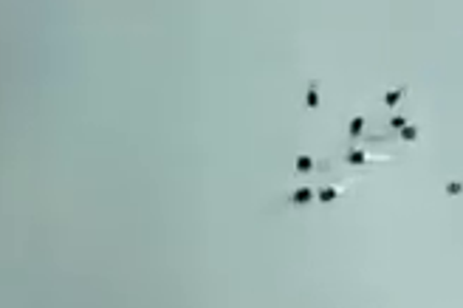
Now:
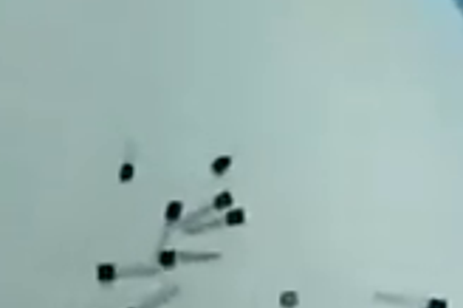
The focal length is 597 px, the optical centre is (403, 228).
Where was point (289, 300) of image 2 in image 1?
[454, 188]
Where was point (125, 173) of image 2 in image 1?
[309, 102]
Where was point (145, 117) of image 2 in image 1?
[320, 65]
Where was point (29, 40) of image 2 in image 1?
[199, 4]
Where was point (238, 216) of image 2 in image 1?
[410, 132]
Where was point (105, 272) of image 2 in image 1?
[304, 165]
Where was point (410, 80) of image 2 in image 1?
out of view
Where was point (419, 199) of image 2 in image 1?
out of view
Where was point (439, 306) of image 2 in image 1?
out of view
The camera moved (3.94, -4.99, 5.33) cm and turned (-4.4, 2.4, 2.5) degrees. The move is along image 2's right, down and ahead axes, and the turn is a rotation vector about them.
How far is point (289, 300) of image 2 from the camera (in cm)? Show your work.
Match in image 1: (454, 188)
Lens distortion: small
With the camera's turn undone = (454, 188) rotated by (4.4, -2.4, -2.5) degrees = (426, 140)
Parallax in y = 140 − 300 = -160 px
Pixels from centre = 140 − 228 = -88 px
Depth = (focal length × move down − pixels from centre × move ahead) / parallax = (597 × (-4.99) − (-88) × 5.33) / (-160) = (-2979.03 − (-469.04)) / (-160) = -2509.99 / (-160) = 15.7 cm
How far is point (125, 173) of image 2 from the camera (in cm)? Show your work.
Match in image 1: (309, 102)
Lens distortion: too large to triangulate
Estimated depth ≈ 17.7 cm
